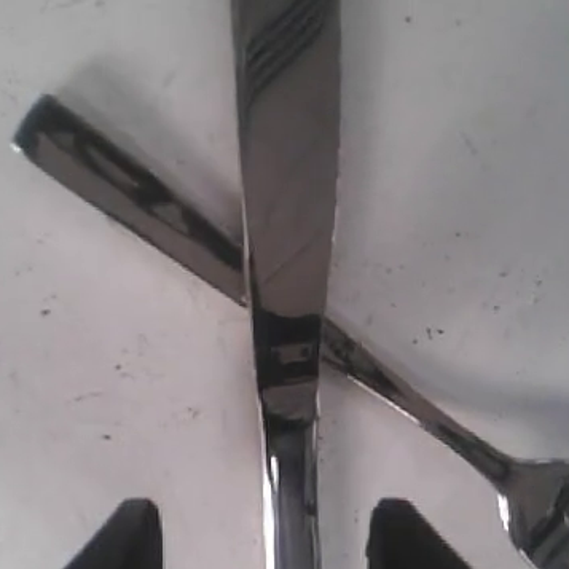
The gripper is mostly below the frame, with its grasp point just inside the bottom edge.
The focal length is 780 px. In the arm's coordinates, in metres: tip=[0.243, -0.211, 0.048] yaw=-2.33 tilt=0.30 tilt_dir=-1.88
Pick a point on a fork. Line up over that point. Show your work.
Fork: pixel (557, 502)
Where the gripper would land: (230, 494)
Gap right in the picture: about 0.066 m
Gap up in the picture: about -0.009 m
Picture right, in the arm's axes = (cos(yaw), sin(yaw)) = (cos(-2.33), sin(-2.33)) = (-0.688, -0.725)
Picture up, in the arm's axes = (-sin(yaw), cos(yaw)) = (0.725, -0.688)
Move = gap right * picture right + gap up * picture up = 0.066 * (-0.688, -0.725) + (-0.009) * (0.725, -0.688) = (-0.052, -0.042) m
Goal = tip + move = (0.243, -0.211) + (-0.052, -0.042) = (0.191, -0.253) m
Length of the move = sqrt((-0.052)^2 + (-0.042)^2) = 0.067 m
Lined up before moving (within 0.02 m)? 0.067 >= 0.02, so no
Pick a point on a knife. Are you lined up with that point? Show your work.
Knife: pixel (284, 39)
Where the gripper would land: (230, 494)
Gap right in the picture: about 0.008 m
Gap up in the picture: about 0.077 m
Picture right, in the arm's axes = (cos(yaw), sin(yaw)) = (cos(-2.33), sin(-2.33)) = (-0.688, -0.725)
Picture up, in the arm's axes = (-sin(yaw), cos(yaw)) = (0.725, -0.688)
Move = gap right * picture right + gap up * picture up = 0.008 * (-0.688, -0.725) + 0.077 * (0.725, -0.688) = (0.050, -0.059) m
Goal = tip + move = (0.243, -0.211) + (0.050, -0.059) = (0.293, -0.270) m
Length of the move = sqrt(0.050^2 + (-0.059)^2) = 0.077 m
Lined up (within 0.02 m)? 0.077 >= 0.02, so no
